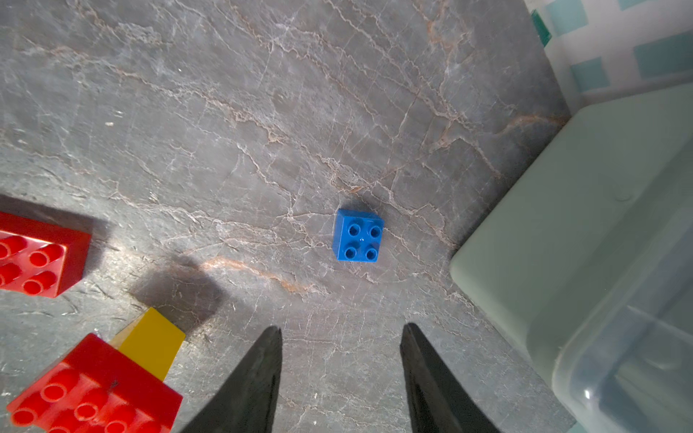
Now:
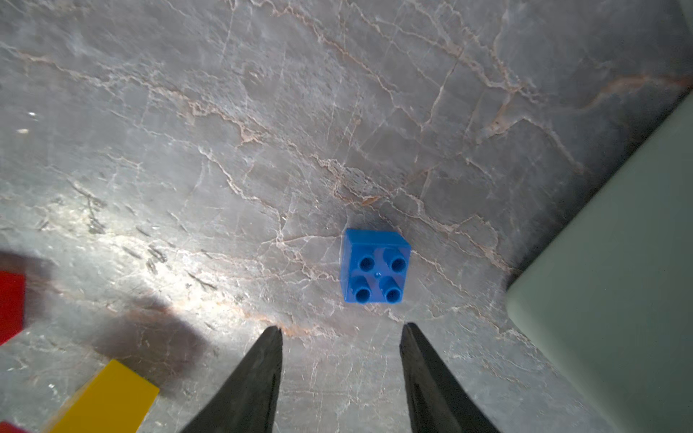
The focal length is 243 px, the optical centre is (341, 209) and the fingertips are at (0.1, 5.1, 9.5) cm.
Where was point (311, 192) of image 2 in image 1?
[315, 181]
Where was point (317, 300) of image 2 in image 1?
[314, 263]
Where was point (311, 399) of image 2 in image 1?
[305, 347]
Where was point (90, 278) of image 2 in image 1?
[143, 238]
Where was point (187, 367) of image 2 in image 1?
[209, 316]
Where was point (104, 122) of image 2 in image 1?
[170, 121]
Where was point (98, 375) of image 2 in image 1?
[138, 321]
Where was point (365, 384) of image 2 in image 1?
[347, 334]
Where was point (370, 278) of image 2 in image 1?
[355, 242]
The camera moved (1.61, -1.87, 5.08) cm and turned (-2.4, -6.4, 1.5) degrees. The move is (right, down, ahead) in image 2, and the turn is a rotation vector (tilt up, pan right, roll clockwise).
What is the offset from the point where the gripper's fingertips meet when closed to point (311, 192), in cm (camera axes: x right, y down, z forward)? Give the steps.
In image 1: (315, 181)
Lens distortion: small
Without the rotation = (315, 181) rotated by (2.4, 6.4, -1.5) degrees = (341, 171)
Shift in x = 341 - 311 = 30 px
Pixels from centre = 341 - 341 = 0 px
Depth = (focal length × move right - pixels from centre × move ahead) / shift = (243 × 1.61 - 0 × 5.08) / 30 = (391.23 - 0) / 30 = 391.23 / 30 = 13.0 cm
Right of the camera = (x - centre x) × depth / focal length = (311 - 341) × 13.0 / 243 = -1.6 cm
Down from the camera = (y - centre y) × depth / focal length = (192 - 209) × 13.0 / 243 = -0.9 cm
Offset = (right, down, depth) - fingertips = (-1.6, -0.9, 13.0) - (0.1, 5.1, 9.5) = (-1.7, -6.0, 3.5) cm
Would closing now pinch that exact spot? no
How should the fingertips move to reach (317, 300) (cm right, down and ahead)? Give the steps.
In image 1: (314, 263)
Lens distortion: small
Without the rotation = (314, 263) rotated by (2.4, 6.4, -1.5) degrees = (343, 252)
Shift in y = 252 - 300 = -48 px
Pixels from centre = 252 - 209 = 43 px
Depth = (focal length × move down - pixels from centre × move ahead) / shift = (243 × (-1.87) - 43 × 5.08) / (-48) = (-454.41 - 218.44) / (-48) = -672.85 / (-48) = 14.0 cm
Right of the camera ≈ -1.4 cm
Down from the camera ≈ 4.9 cm
Offset = (right, down, depth) - fingertips = (-1.4, 4.9, 14.0) - (0.1, 5.1, 9.5) = (-1.5, -0.2, 4.5) cm
Would closing now pinch that exact spot? no
